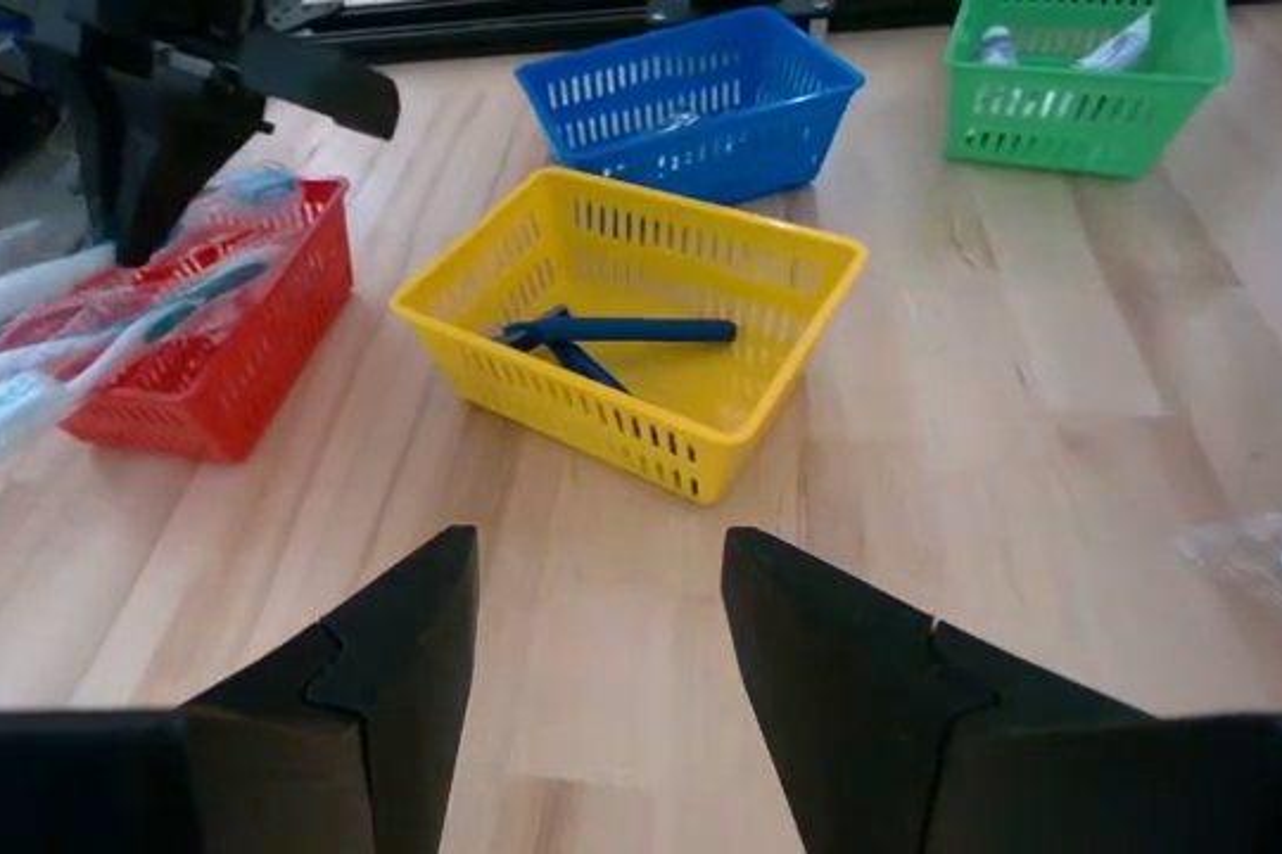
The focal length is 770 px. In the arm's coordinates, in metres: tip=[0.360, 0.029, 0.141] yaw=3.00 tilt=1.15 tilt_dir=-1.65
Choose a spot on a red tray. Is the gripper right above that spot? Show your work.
Red tray: at (257, 335)
Spot straight below the gripper: below the picture
Gap right in the picture: about -0.143 m
Gap up in the picture: about 0.198 m
Picture right, in the arm's axes = (cos(yaw), sin(yaw)) = (cos(3.00), sin(3.00)) = (-0.990, 0.141)
Picture up, in the arm's axes = (-sin(yaw), cos(yaw)) = (-0.141, -0.990)
Move = gap right * picture right + gap up * picture up = -0.143 * (-0.990, 0.141) + 0.198 * (-0.141, -0.990) = (0.114, -0.216) m
New position = tip + move = (0.360, 0.029) + (0.114, -0.216) = (0.474, -0.187) m
Length of the move = sqrt(0.114^2 + (-0.216)^2) = 0.244 m
Lined up (within 0.02 m)? 0.244 >= 0.02, so no
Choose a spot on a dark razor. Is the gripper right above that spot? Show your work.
Dark razor: at (613, 335)
Spot straight below the gripper: below the picture
Gap right in the picture: about 0.007 m
Gap up in the picture: about 0.197 m
Picture right, in the arm's axes = (cos(yaw), sin(yaw)) = (cos(3.00), sin(3.00)) = (-0.990, 0.141)
Picture up, in the arm's axes = (-sin(yaw), cos(yaw)) = (-0.141, -0.990)
Move = gap right * picture right + gap up * picture up = 0.007 * (-0.990, 0.141) + 0.197 * (-0.141, -0.990) = (-0.035, -0.194) m
New position = tip + move = (0.360, 0.029) + (-0.035, -0.194) = (0.325, -0.165) m
Length of the move = sqrt((-0.035)^2 + (-0.194)^2) = 0.197 m
Lined up (within 0.02 m)? 0.197 >= 0.02, so no
